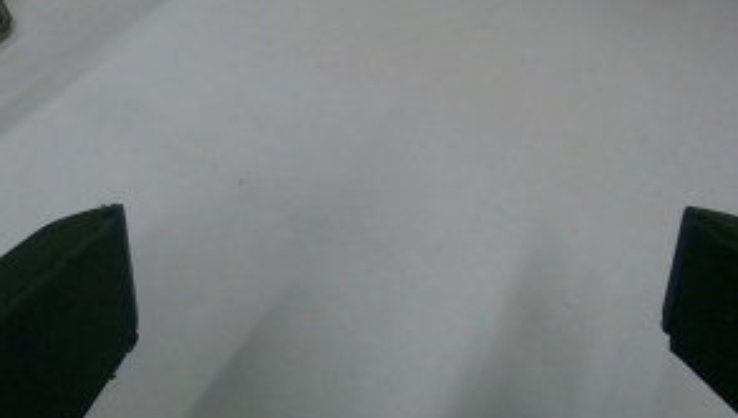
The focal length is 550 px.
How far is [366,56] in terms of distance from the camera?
184 millimetres

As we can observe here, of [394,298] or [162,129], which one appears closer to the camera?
[394,298]

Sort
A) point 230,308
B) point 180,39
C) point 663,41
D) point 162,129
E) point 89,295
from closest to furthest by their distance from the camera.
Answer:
point 89,295 → point 230,308 → point 162,129 → point 180,39 → point 663,41

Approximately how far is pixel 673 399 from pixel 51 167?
0.547 feet

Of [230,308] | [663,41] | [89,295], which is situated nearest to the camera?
[89,295]

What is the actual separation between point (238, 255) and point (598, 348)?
0.091 meters

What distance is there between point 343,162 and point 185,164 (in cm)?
4.4

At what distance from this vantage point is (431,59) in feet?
0.613

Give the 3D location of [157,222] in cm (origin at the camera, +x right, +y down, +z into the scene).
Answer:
(-5.5, 0.4, 13.9)

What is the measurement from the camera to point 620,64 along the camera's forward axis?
197 mm

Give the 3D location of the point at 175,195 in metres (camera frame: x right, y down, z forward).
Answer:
(-0.052, -0.004, 0.144)

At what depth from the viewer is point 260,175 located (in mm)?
151

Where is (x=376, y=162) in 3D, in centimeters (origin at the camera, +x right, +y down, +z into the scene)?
(0.2, -1.4, 15.8)

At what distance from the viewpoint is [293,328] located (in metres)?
0.128

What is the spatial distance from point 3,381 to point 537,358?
0.108 meters

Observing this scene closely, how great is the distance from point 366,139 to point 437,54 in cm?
4.9

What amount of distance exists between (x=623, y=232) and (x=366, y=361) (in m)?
0.082

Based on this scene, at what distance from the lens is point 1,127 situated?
0.150 metres

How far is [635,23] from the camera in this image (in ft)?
0.696

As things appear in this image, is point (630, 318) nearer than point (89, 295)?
No

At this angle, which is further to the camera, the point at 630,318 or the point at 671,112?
the point at 671,112

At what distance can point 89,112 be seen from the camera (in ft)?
0.515

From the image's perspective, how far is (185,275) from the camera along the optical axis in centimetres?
13.2
